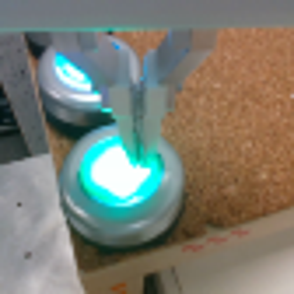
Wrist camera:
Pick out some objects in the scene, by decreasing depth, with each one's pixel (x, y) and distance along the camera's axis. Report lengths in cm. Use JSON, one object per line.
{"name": "round silver push light", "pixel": [68, 96], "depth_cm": 21.9}
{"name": "round silver push light", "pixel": [113, 201], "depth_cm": 18.2}

